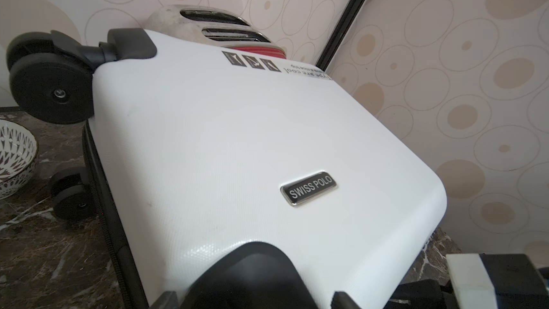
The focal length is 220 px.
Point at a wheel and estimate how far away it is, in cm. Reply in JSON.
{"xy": [50, 83], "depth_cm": 16.6}
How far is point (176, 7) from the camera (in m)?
0.370
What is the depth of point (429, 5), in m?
0.558
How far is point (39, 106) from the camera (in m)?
0.173
